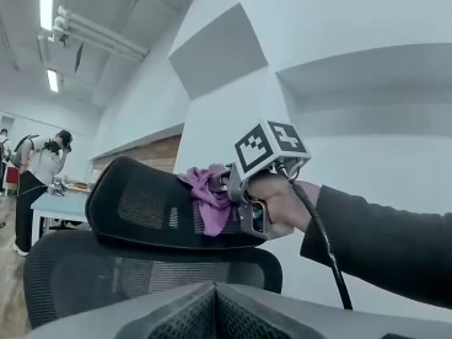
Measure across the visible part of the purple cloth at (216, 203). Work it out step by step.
True span ≈ 12.6 cm
Edges: (200, 168), (226, 224)
Span in pixels = √((226 - 200)² + (224 - 168)²) = 62 px
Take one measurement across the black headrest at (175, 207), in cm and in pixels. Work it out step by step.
True span ≈ 13.8 cm
Edges: (171, 249), (179, 180)
Span in pixels = √((179 - 171)² + (249 - 180)²) = 69 px
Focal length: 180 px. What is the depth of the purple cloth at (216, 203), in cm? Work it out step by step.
Distance from the camera = focal length · true span / span in pixels = 180 · 12.6 / 62 = 36.6 cm
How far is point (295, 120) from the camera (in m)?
0.582
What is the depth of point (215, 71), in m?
0.604
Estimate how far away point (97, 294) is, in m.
0.265
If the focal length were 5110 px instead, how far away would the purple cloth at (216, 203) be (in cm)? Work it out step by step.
Distance from the camera = focal length · true span / span in pixels = 5110 · 12.6 / 62 = 1038.5 cm
